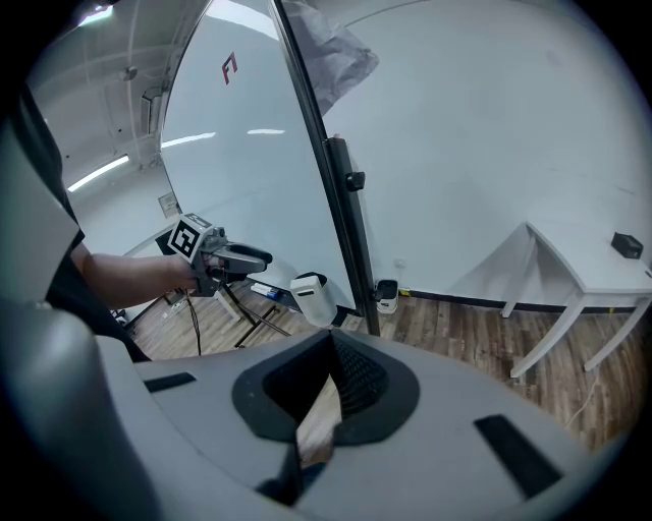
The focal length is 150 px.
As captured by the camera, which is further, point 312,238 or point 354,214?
point 312,238

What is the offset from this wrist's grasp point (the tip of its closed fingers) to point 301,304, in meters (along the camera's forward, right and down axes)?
(0.199, -0.051, 0.045)

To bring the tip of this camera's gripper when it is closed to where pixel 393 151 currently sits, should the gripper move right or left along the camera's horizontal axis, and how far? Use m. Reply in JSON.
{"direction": "right", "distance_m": 0.418}

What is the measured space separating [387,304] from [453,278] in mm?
590

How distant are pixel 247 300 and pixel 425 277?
7.103 ft

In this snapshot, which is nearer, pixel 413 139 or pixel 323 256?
pixel 323 256

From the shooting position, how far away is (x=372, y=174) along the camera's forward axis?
0.974 metres

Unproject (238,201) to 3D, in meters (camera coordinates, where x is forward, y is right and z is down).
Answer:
(0.351, -0.231, -0.142)

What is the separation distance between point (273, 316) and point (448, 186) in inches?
75.76

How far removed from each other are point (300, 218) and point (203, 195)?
483 millimetres

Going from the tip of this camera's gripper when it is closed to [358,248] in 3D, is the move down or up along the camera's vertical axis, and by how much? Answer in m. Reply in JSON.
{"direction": "up", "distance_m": 0.066}

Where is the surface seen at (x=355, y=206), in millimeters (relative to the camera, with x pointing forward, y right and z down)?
(204, 35, -70)

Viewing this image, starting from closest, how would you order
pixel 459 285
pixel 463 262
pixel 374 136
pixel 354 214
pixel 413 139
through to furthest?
pixel 354 214, pixel 413 139, pixel 374 136, pixel 463 262, pixel 459 285

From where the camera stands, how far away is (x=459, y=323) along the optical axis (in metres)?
0.953

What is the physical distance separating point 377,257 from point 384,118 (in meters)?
1.053

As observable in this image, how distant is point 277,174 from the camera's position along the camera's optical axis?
24.2 centimetres

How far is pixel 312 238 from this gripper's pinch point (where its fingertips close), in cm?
20.0

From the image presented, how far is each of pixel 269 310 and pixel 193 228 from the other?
5.155ft

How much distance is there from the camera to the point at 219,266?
0.252m

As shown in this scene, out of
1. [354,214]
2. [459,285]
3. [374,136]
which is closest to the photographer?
[354,214]

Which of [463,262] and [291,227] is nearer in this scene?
[291,227]

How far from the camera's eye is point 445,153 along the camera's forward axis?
26.59 inches

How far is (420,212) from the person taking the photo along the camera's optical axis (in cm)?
95.1

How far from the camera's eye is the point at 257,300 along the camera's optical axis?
192.7 centimetres

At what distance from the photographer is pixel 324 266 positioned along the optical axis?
0.309 m

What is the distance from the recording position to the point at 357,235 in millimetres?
219

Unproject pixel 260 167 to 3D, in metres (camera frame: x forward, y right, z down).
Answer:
(0.252, -0.129, -0.169)
